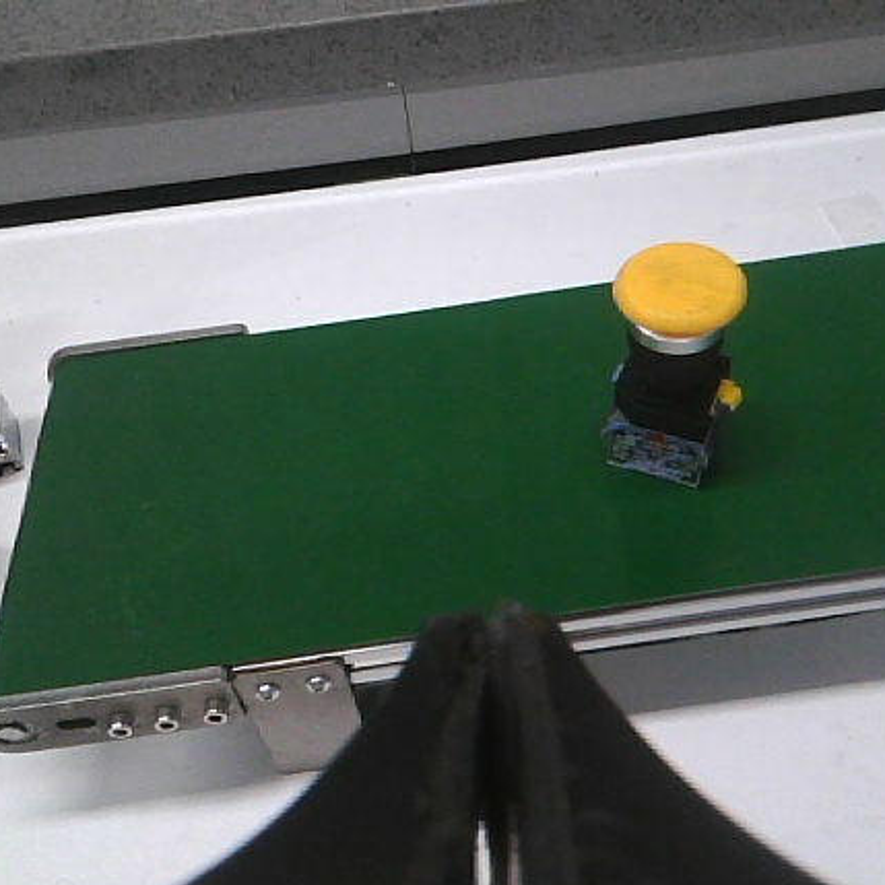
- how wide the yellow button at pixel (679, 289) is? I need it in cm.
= 3.8
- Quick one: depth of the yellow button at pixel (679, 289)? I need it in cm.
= 29.2
